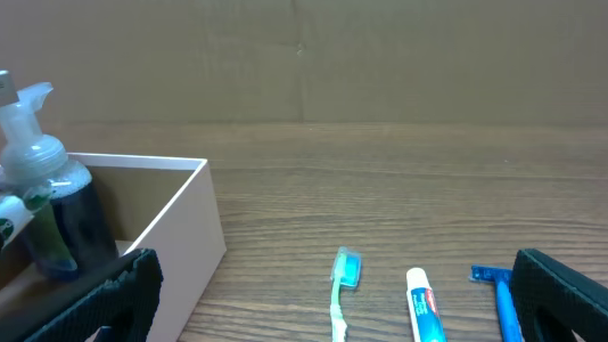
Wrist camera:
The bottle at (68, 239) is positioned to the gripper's left.
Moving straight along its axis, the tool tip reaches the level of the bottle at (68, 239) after 17 centimeters.
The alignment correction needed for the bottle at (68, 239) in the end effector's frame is 22 centimeters to the left and 14 centimeters down.
